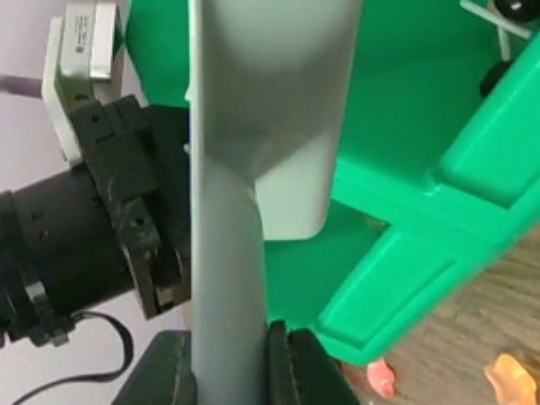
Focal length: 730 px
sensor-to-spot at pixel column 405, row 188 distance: 19.5 centimeters
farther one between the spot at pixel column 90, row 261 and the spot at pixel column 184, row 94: the spot at pixel column 184, row 94
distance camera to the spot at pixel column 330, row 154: 11.7 centimeters
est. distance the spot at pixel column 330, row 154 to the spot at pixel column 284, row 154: 0.9 centimeters
